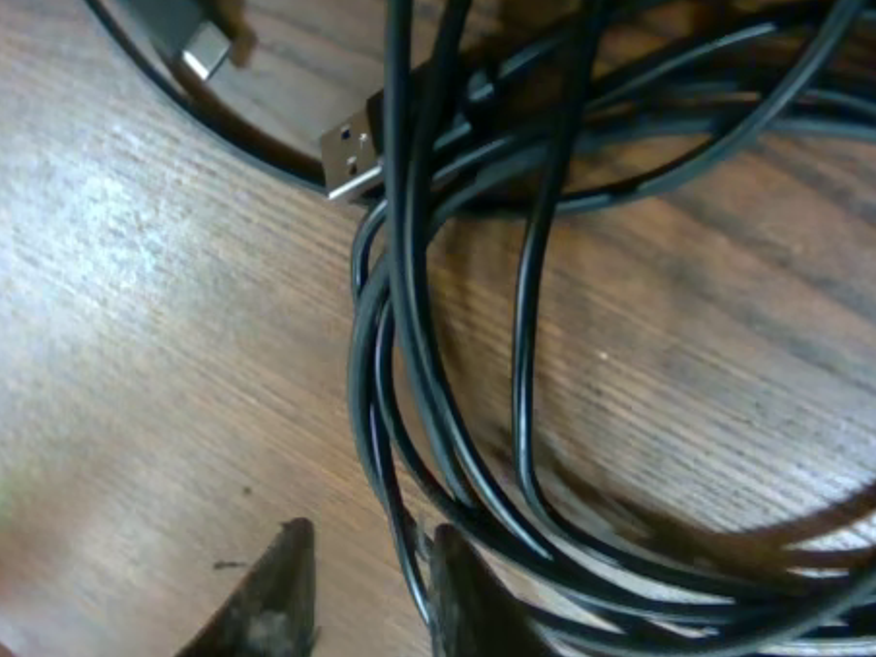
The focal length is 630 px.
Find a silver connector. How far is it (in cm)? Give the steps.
Pixel: (347, 142)
Edge pixels: (345, 121), (356, 194)
Apparent span = sqrt((356 - 345)^2 + (194 - 121)^2) = 74 px
Actual span ≈ 1.3 cm
Distance = focal length * actual span / apparent span = 630 * 1.3 / 74 = 11.1 cm
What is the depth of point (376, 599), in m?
0.164
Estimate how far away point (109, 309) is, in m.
0.160
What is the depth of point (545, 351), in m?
0.116
